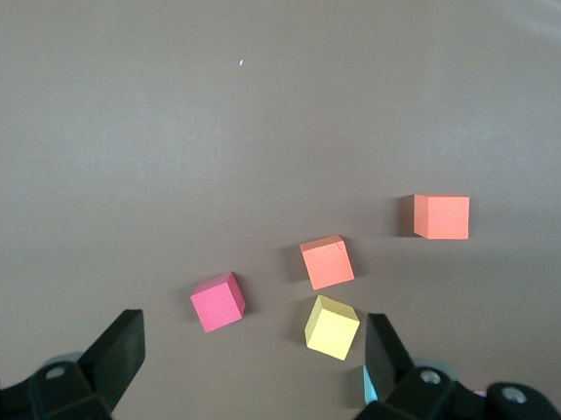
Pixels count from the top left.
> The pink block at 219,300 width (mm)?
69 millimetres.
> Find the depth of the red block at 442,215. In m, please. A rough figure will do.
0.55 metres.
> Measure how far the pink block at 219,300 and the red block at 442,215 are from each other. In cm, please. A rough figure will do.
35 centimetres.
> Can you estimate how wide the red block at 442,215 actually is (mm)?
78 millimetres.
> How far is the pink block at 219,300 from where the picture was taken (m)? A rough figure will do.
0.56 metres.
